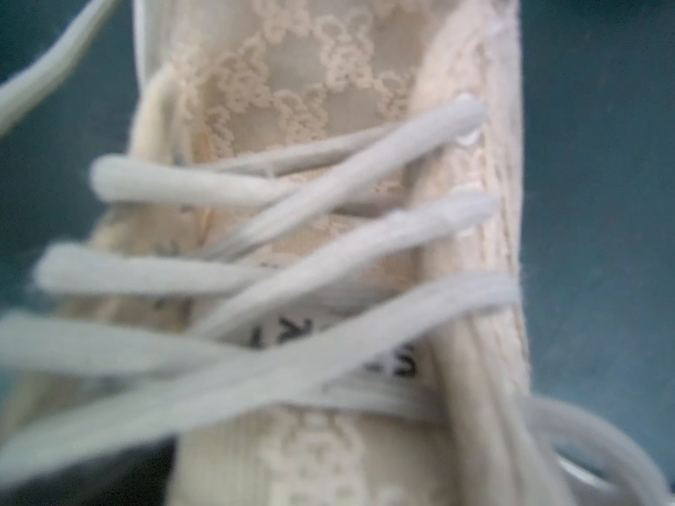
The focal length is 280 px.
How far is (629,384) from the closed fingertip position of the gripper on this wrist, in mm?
126

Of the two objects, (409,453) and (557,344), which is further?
(557,344)

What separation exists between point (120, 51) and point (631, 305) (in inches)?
8.58

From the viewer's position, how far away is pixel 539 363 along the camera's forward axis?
122 mm

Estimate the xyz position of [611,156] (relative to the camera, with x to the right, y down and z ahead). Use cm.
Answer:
(9.8, -3.2, 10.7)

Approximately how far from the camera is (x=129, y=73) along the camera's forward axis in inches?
4.12

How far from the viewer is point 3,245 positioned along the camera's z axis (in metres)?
0.117

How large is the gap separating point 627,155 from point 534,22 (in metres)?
0.055

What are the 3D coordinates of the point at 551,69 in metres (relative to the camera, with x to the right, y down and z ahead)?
(0.074, -0.060, 0.102)

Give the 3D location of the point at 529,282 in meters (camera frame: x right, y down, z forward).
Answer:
(0.075, 0.011, 0.116)

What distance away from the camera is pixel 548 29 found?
100mm

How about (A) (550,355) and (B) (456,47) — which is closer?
(B) (456,47)

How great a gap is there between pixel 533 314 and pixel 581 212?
0.131ft

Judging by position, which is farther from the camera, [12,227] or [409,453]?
[12,227]

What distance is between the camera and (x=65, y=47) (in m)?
0.103

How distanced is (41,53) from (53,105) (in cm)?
1.8

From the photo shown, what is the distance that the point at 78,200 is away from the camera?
114mm

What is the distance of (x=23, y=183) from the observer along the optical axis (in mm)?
113

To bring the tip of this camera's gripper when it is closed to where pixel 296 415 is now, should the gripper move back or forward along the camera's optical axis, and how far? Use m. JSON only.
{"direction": "back", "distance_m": 0.049}

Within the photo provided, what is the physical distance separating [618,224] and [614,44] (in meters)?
0.058

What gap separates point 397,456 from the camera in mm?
46

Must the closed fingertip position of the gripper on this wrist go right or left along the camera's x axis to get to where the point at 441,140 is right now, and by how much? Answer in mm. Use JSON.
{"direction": "right", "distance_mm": 26}

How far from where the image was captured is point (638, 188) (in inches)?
4.30

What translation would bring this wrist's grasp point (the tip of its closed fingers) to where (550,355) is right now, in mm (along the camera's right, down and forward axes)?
(91, -11, 26)

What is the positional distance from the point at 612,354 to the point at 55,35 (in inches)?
9.79
